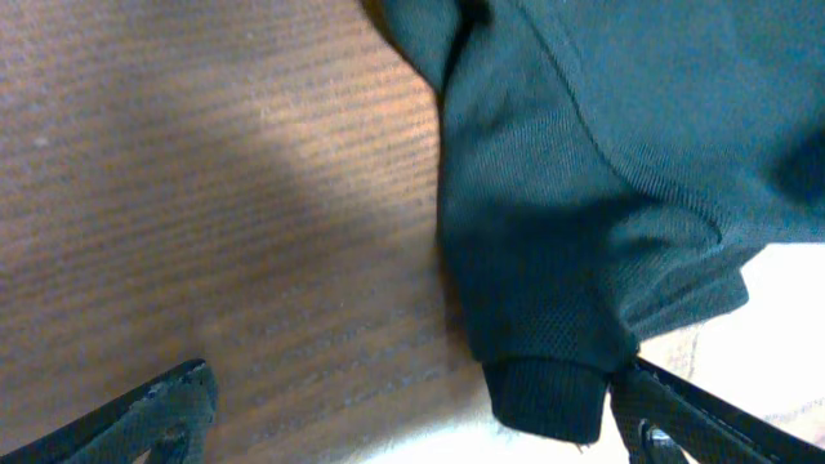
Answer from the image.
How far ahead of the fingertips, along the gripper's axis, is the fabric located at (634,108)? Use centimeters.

The fabric located at (634,108): 6.9cm.

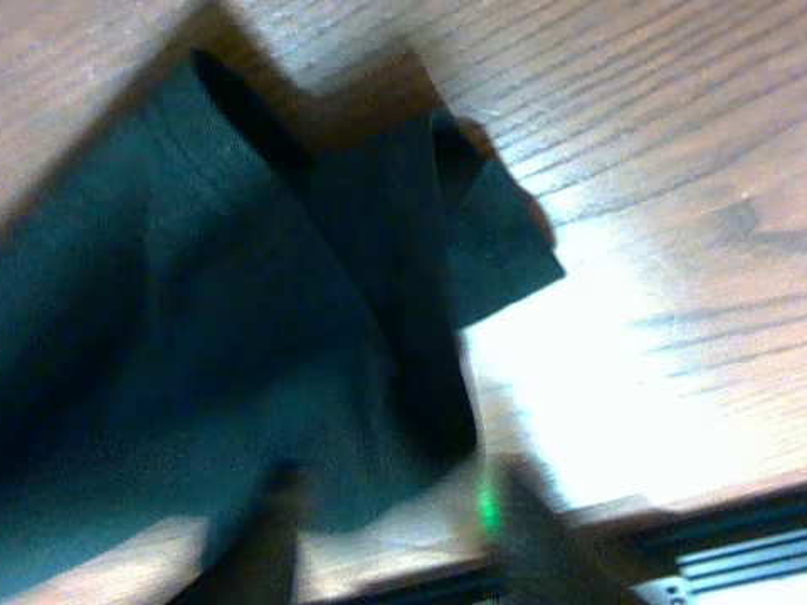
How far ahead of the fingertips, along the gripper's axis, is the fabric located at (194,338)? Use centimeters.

The fabric located at (194,338): 10.0cm.

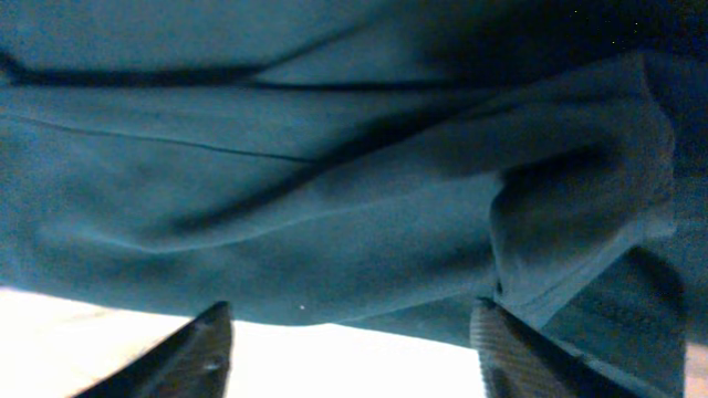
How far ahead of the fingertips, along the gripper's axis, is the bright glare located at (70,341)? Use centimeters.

The bright glare located at (70,341): 12.2cm.

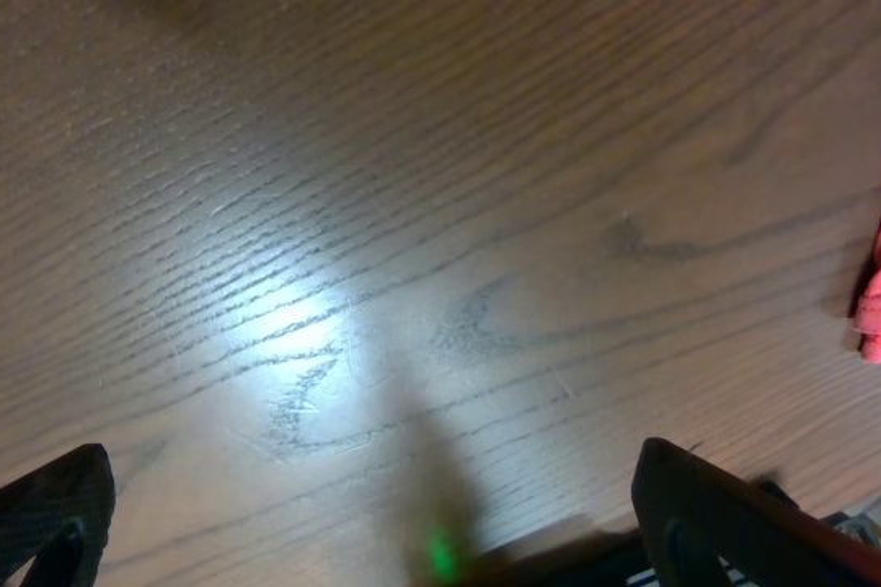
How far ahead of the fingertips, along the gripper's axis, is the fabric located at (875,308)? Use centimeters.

The fabric located at (875,308): 14.5cm.

